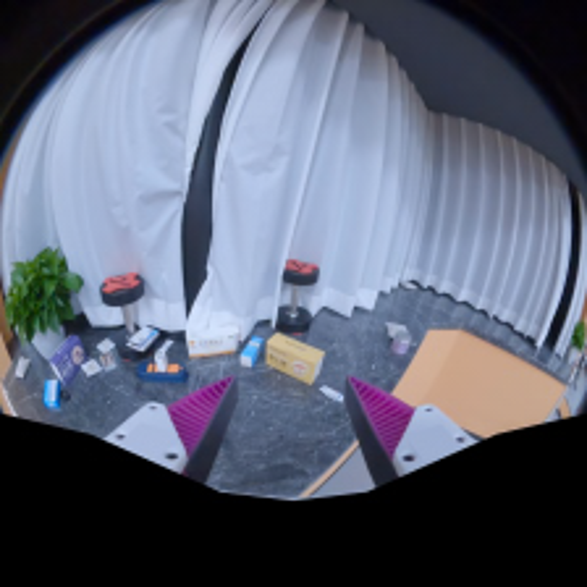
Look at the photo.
So which is further, the light wooden board at [478, 383] or the grey speckled tabletop at [284, 433]?
1) the light wooden board 2) the grey speckled tabletop
1) the light wooden board
What's the depth of the spot at pixel [200, 221] in this frame?
1) 24.6 inches 2) 11.5 inches
1) 24.6 inches
Would you say the spot at pixel [166, 189] is behind the yellow box at [294, 357], depth-wise, from the camera's view?
1) No 2) Yes
1) No
Pick the nearer of the spot at pixel [313, 111] and the spot at pixel [242, 470].
1) the spot at pixel [313, 111] 2) the spot at pixel [242, 470]
2) the spot at pixel [242, 470]
i need the depth for the spot at pixel [339, 153]
1) 50.9 inches 2) 28.4 inches 3) 15.9 inches
2) 28.4 inches
